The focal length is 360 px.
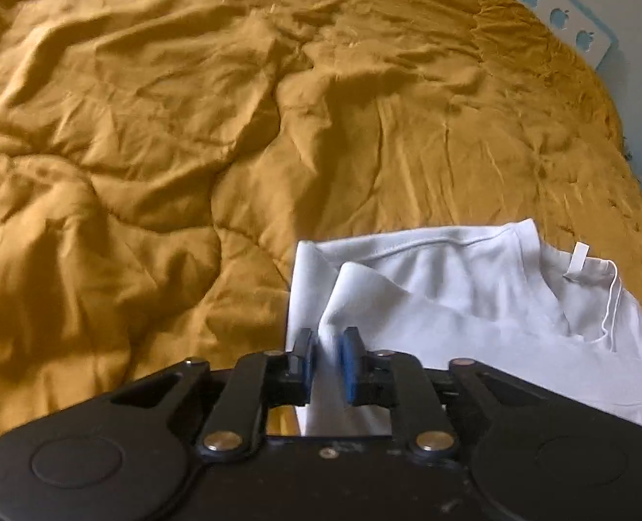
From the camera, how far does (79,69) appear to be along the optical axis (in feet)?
0.610

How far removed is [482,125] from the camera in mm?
409

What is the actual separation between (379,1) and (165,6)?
573 millimetres

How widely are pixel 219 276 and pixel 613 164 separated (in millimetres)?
1181

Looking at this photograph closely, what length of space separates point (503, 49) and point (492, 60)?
218 mm

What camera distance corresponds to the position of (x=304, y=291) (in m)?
0.167

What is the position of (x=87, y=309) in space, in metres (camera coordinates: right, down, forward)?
(-0.098, 0.021, 0.127)

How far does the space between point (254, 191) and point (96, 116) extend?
0.115 metres

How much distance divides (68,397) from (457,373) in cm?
14.0

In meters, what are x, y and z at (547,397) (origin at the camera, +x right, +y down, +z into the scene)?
(0.054, 0.033, 0.069)

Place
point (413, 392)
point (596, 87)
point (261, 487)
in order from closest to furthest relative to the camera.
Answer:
point (261, 487), point (413, 392), point (596, 87)

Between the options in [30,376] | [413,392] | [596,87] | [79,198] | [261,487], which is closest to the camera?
[261,487]

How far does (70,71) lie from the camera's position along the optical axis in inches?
7.16

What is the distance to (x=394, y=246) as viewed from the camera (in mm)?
221

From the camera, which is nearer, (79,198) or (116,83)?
(79,198)

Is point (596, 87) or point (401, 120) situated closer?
point (401, 120)

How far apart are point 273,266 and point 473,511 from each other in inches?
6.45

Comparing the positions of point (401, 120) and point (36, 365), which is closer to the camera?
point (36, 365)

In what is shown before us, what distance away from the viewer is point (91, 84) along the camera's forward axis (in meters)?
0.186

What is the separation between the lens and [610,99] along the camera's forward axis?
1.066 metres

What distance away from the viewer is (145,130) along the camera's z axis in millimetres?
192

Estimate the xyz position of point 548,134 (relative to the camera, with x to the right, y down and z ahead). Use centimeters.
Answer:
(44.5, -24.3, 57.5)

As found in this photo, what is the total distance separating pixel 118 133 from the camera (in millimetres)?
182
